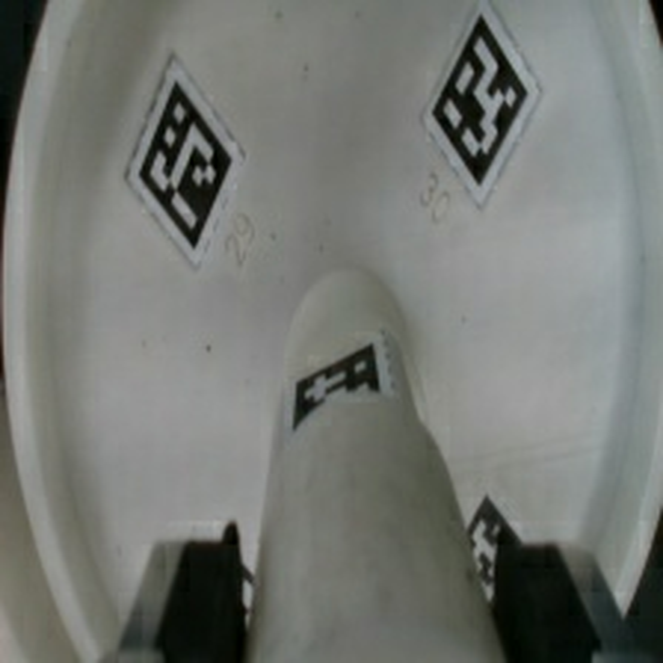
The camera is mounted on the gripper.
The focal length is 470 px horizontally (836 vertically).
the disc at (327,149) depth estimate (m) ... 0.139
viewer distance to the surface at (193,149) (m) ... 0.138
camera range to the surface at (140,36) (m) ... 0.132
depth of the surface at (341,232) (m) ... 0.143
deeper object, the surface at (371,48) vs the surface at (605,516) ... surface at (605,516)
